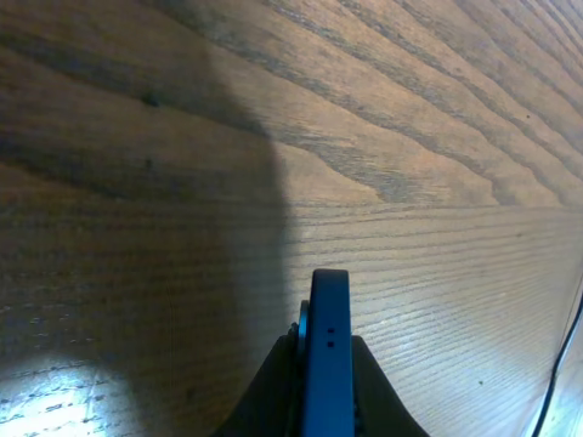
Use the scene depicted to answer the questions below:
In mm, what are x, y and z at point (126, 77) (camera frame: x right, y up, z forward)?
(-31, 27, 78)

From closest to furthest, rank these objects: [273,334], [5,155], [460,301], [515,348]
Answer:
1. [5,155]
2. [273,334]
3. [460,301]
4. [515,348]

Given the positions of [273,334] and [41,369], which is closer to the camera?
[41,369]

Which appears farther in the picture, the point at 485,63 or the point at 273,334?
the point at 485,63

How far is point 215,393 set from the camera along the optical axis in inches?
4.34

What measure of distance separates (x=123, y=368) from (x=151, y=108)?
58mm

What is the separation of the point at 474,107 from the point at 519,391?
9.68 inches

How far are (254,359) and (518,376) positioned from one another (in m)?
0.250

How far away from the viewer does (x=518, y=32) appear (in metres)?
0.157

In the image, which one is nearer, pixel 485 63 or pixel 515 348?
pixel 485 63

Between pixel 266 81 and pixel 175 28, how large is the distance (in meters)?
0.023

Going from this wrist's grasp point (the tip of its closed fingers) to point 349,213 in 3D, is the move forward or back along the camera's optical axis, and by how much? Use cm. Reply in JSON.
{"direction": "forward", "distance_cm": 2.9}

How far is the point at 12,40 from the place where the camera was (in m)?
0.067

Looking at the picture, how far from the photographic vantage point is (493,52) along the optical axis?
15.0 cm

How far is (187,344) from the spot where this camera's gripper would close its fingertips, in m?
0.033

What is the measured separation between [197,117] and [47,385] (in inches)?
2.48

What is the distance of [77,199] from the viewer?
3.07 inches

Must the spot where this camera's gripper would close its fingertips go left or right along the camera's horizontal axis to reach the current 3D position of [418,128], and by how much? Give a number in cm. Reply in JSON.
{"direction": "right", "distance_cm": 3.7}

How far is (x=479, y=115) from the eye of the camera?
155 millimetres

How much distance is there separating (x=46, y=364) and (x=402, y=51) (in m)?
0.122

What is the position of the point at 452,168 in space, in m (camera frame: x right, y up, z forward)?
(0.064, 0.020, 0.153)

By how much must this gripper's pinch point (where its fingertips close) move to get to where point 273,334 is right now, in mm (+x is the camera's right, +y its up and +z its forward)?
(-12, -1, 23)

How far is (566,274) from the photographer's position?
11.31 inches

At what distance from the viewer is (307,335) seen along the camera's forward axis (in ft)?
0.226

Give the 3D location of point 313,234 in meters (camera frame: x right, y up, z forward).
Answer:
(0.007, -0.005, 0.117)

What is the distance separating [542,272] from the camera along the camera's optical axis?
250 mm

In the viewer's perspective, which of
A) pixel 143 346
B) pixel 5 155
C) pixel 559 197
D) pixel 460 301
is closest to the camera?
pixel 5 155
